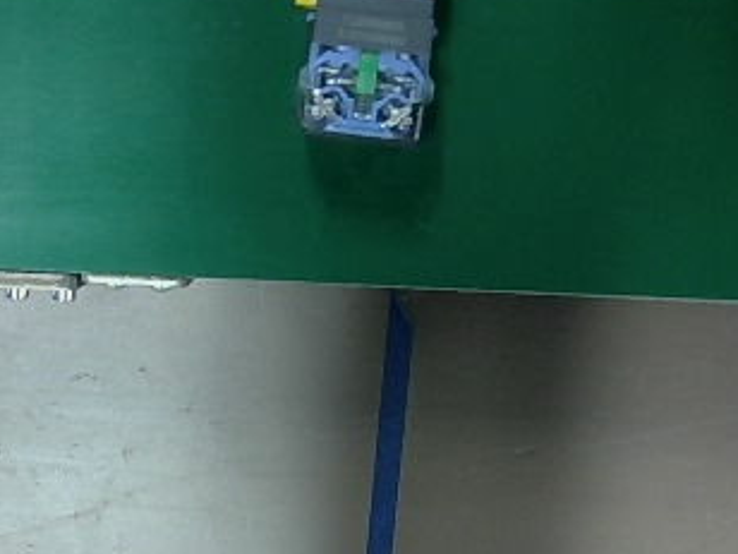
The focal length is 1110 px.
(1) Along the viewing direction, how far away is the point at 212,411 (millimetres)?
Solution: 416 mm
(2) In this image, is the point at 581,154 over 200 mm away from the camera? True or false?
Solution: True
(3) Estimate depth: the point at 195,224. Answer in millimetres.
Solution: 339 mm
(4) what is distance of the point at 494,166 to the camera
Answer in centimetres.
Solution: 34.5 cm
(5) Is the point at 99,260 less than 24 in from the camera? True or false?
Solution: True
